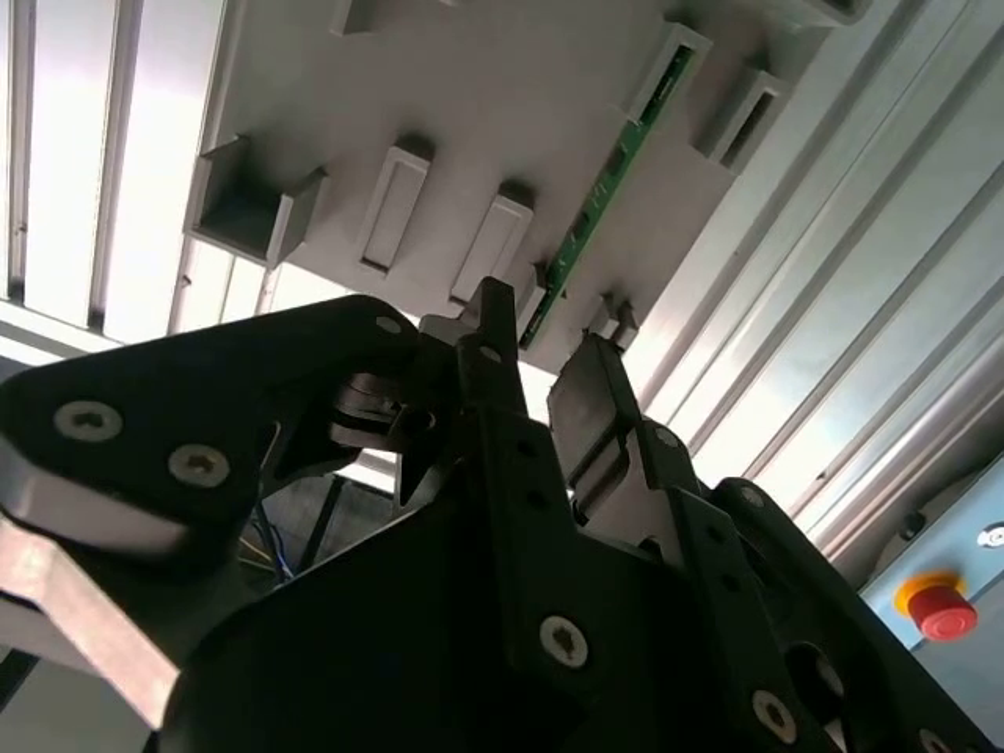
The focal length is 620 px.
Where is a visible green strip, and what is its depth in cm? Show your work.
Location: (625, 149)
Edges: (522, 335), (682, 47)
Size in pixels = sqrt((682 - 522)^2 + (335 - 47)^2) = 329 px
Actual size ≈ 12.9 cm
Distance from the camera = focal length * actual size / size in pixels = 620 * 12.9 / 329 = 24.3 cm
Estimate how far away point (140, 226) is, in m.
0.29
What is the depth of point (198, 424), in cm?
7.5
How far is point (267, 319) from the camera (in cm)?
9.9
